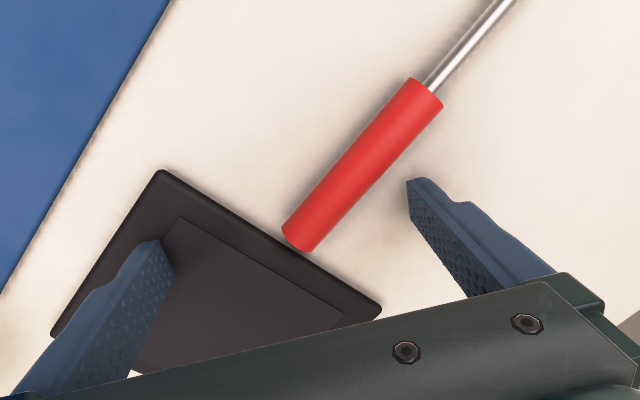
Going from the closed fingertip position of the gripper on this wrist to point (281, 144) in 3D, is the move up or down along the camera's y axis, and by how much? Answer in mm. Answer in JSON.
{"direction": "up", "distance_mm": 36}

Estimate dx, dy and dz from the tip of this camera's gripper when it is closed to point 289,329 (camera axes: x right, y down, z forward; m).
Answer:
(-0.001, 0.054, 0.022)

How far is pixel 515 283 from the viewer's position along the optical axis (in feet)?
0.268

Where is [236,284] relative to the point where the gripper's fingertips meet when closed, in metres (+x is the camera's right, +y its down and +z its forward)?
(-0.025, 0.027, 0.008)

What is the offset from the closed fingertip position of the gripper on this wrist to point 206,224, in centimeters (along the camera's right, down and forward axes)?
(-3.5, -0.2, -0.5)

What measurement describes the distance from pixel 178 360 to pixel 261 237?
0.282 feet

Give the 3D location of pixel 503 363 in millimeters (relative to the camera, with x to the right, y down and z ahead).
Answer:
(28, 25, 51)

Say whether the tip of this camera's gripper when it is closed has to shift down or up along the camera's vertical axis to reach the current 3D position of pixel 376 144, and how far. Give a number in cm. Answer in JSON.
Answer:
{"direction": "up", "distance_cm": 3.4}

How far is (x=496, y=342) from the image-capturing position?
54mm

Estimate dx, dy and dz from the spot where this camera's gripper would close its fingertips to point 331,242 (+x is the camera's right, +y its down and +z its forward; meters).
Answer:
(0.020, 0.008, 0.011)

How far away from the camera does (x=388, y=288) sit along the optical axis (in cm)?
17.7

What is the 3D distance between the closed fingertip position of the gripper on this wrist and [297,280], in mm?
29

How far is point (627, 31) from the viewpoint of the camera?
0.134 meters

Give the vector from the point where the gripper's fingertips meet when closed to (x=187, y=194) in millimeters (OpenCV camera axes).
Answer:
(-41, -15, -11)

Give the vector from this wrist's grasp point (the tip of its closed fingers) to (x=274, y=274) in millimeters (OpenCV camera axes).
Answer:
(-7, 22, 7)

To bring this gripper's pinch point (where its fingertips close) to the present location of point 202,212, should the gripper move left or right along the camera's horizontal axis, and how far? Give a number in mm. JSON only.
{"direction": "left", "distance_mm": 36}

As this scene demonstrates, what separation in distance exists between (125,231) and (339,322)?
11.2 cm

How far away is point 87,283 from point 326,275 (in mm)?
111

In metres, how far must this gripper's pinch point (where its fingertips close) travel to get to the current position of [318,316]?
0.053

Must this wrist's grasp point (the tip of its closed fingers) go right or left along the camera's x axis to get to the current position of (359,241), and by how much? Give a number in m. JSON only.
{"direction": "right", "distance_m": 0.034}
